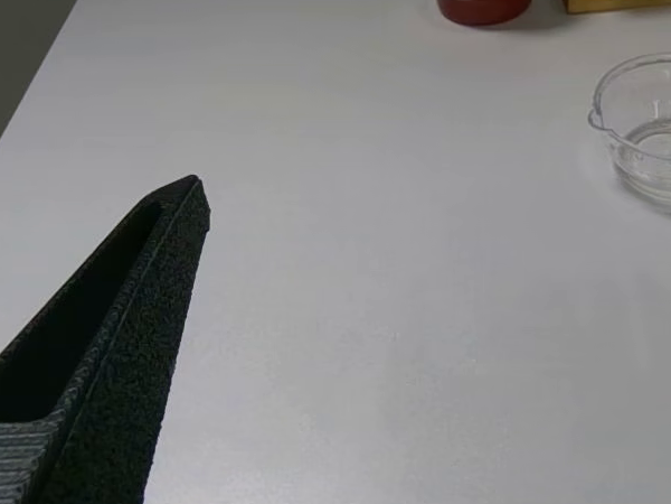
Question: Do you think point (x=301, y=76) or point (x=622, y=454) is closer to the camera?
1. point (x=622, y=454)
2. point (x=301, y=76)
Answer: 1

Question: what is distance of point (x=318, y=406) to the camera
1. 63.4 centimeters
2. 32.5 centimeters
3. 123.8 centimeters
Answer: 2

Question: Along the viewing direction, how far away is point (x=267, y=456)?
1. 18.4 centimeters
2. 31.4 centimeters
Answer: 2

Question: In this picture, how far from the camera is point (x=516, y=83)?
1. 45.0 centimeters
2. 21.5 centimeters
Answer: 1

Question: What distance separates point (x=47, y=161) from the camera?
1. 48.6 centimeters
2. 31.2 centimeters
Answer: 1

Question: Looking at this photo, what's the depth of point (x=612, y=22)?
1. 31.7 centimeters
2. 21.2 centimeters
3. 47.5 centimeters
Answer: 3

